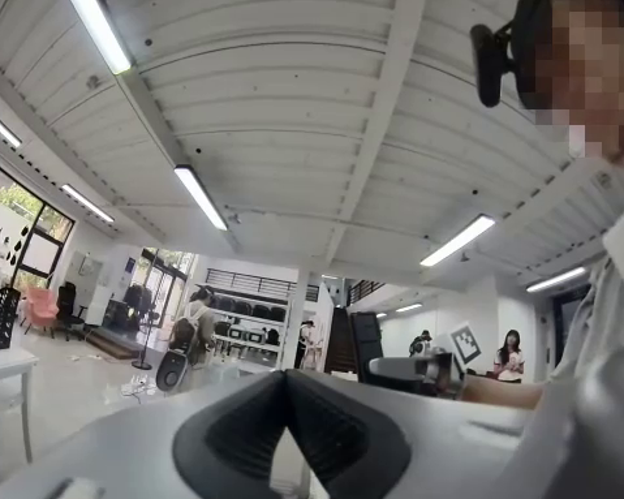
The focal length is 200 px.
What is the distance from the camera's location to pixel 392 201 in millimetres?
2282

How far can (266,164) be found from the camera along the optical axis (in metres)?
2.00

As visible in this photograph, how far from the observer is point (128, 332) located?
3.47 meters

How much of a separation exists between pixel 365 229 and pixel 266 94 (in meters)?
2.15

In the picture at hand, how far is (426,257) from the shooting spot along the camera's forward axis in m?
2.49

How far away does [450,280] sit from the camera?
399.8 centimetres

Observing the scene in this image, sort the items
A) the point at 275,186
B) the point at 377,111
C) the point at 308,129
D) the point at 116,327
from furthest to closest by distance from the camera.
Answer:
1. the point at 116,327
2. the point at 275,186
3. the point at 308,129
4. the point at 377,111

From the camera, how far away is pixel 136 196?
2515 mm

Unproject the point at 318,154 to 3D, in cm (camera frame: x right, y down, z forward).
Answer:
(8.0, -91.4, 184.3)

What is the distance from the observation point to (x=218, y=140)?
5.577ft

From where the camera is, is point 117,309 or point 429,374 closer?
point 429,374

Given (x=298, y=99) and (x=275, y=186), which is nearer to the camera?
(x=298, y=99)

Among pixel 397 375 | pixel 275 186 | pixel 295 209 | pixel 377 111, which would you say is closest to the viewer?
pixel 397 375

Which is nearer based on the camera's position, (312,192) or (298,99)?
(298,99)

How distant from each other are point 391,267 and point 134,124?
456.6 centimetres

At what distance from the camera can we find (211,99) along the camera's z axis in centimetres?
132.5

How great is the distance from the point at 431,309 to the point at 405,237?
3233 millimetres

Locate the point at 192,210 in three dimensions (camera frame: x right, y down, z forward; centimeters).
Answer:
(-195.1, -70.3, 288.0)

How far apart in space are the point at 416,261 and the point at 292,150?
9.558ft

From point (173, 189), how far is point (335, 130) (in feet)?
7.62

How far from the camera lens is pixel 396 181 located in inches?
79.14

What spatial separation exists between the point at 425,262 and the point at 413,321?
12.389 ft

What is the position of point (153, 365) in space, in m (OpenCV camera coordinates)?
(-3.140, 2.292, 2.711)
